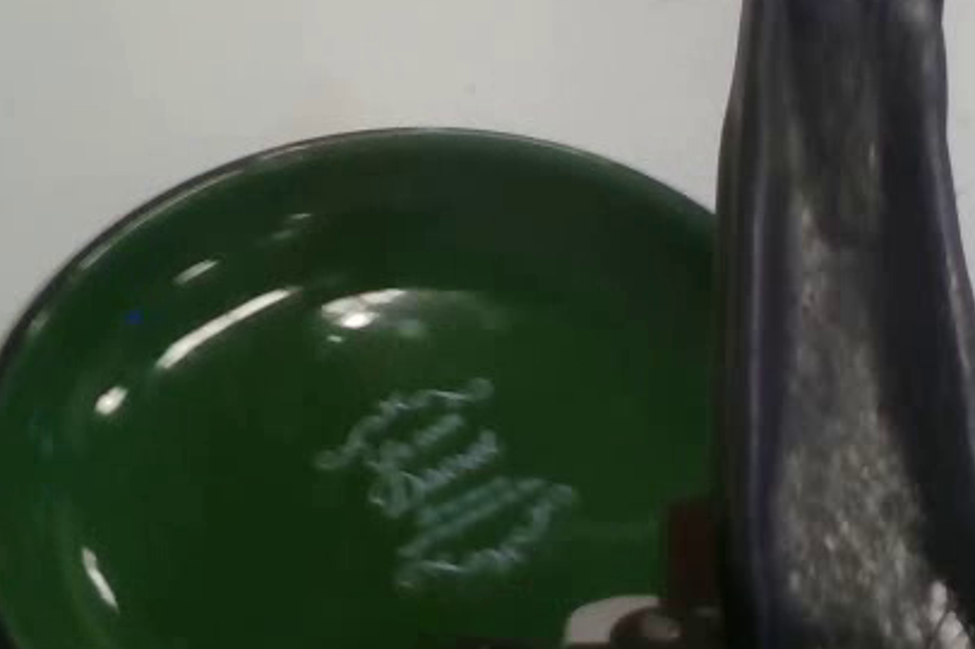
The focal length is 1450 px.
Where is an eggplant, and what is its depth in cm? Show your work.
Position in the image: (863, 484)
Edges: (719, 280), (966, 272)
Apparent span = √((966 − 719)² + (280 − 272)²) = 247 px
True span ≈ 2.8 cm
Distance from the camera = focal length × true span / apparent span = 1450 × 2.8 / 247 = 16.4 cm
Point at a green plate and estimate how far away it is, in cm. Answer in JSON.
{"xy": [361, 407], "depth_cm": 40.6}
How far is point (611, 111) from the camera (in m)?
0.51
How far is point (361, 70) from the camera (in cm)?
50.8
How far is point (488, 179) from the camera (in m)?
0.43
